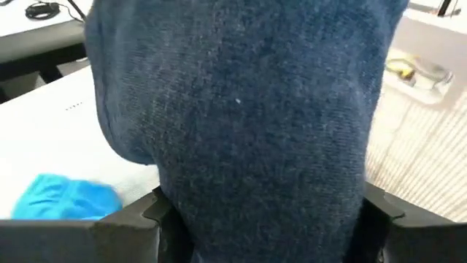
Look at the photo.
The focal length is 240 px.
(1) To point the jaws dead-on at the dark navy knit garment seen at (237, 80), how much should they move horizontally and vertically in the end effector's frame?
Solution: 1.0 cm to the left / 4.7 cm up
